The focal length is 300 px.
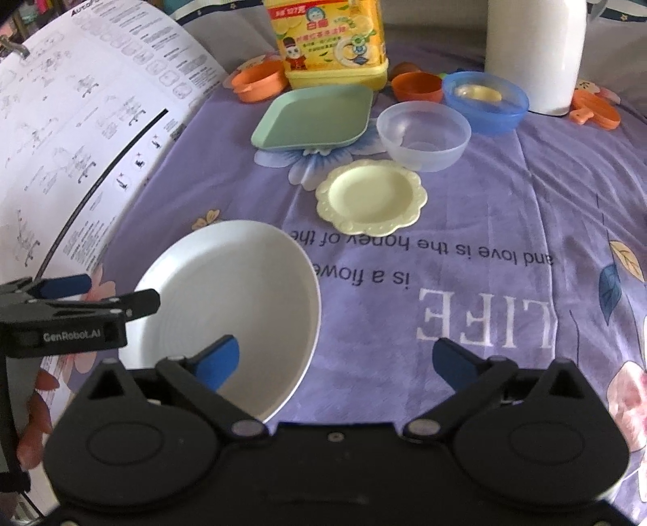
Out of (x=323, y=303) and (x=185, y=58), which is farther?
(x=185, y=58)

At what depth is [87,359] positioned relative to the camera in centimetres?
24.3

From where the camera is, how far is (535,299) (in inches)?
7.54

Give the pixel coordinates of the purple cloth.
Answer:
(485, 194)

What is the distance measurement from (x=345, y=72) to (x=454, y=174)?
21.8 cm

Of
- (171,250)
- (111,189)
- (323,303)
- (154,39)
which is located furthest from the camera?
(154,39)

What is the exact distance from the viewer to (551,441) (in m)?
0.042

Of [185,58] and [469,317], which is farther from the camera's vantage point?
[185,58]

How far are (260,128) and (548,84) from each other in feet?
1.294

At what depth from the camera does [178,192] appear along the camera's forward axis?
13.27 inches

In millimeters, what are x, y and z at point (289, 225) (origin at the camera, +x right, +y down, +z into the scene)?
(-41, -37, 268)

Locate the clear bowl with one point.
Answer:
(423, 134)

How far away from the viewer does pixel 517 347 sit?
0.586ft

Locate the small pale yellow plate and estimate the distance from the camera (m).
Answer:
(371,196), 0.269 m

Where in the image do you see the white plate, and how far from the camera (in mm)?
[227, 300], 230 mm

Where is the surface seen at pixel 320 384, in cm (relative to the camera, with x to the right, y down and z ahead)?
(-1.0, 7.9, 19.3)

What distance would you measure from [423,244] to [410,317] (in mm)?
63

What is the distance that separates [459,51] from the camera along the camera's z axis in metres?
0.391

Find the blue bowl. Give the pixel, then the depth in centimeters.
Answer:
(485, 101), 32.0 centimeters

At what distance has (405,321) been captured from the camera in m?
0.206

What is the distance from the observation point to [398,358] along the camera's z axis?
0.194m

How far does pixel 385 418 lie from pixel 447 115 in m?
0.287
